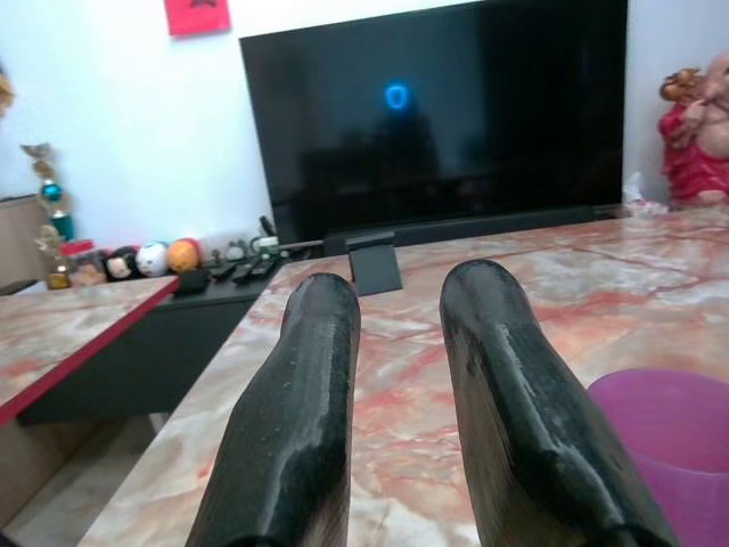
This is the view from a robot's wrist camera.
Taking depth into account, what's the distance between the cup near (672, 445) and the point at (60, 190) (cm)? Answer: about 187.9 cm
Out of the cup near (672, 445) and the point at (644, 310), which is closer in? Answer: the cup near (672, 445)
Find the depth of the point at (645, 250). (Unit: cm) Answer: about 67.2 cm
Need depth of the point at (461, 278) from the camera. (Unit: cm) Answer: about 10.3 cm
